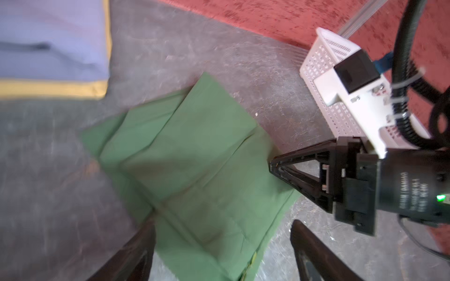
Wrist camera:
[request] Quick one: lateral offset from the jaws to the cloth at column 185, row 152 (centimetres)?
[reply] Left: 4.6 cm
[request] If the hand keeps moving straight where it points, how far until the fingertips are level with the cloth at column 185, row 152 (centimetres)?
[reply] 11.3 cm
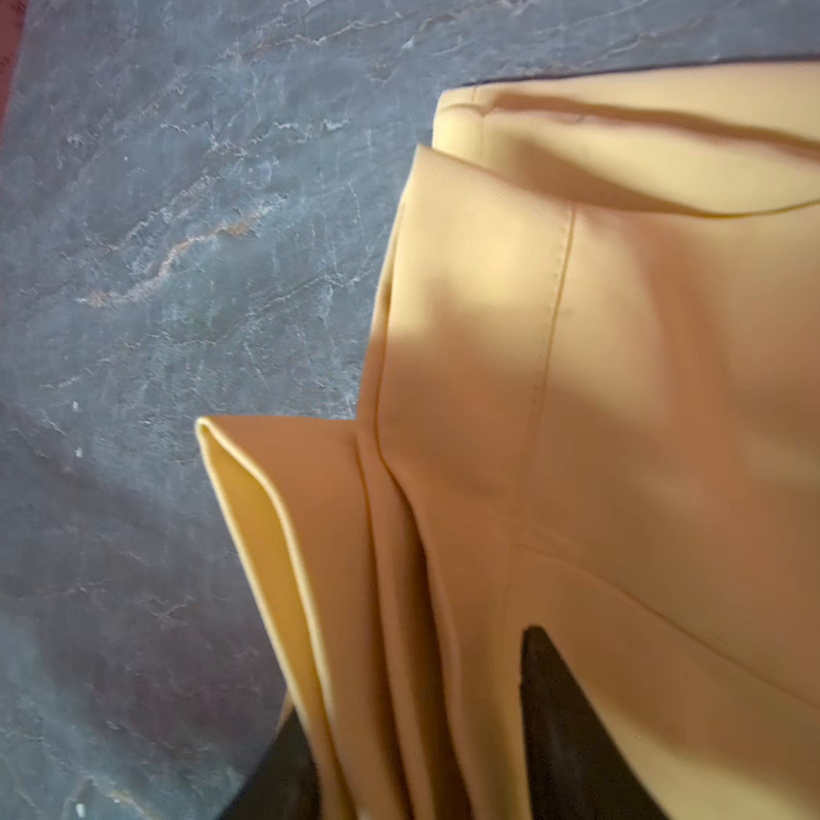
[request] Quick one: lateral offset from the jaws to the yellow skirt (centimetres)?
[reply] Right: 8.6 cm
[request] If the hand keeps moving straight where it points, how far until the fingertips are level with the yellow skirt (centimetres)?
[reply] 4.3 cm
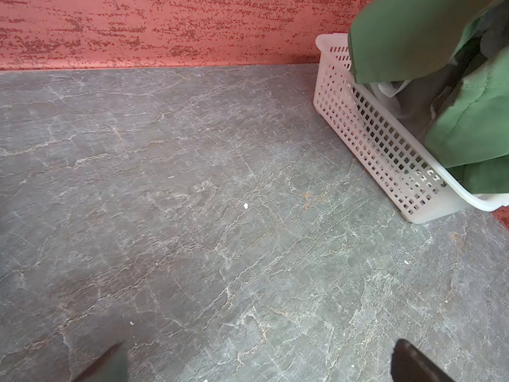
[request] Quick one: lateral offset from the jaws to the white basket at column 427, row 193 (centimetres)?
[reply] Right: 22.9 cm
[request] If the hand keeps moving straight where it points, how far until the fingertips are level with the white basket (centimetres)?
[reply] 26.2 cm
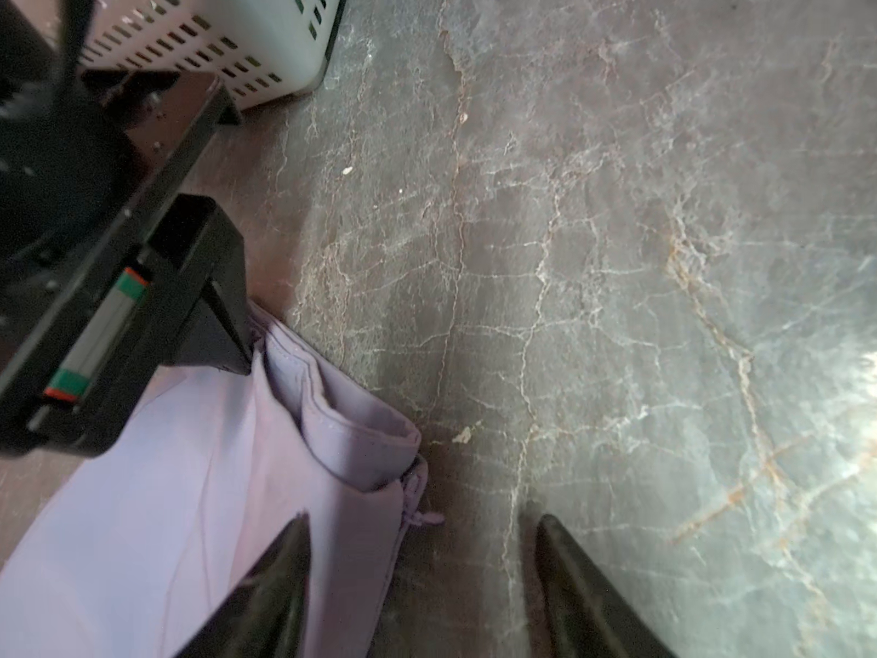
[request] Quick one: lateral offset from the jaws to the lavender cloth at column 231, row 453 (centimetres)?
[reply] Left: 8.1 cm
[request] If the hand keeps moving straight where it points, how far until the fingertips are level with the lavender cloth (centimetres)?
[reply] 6.0 cm
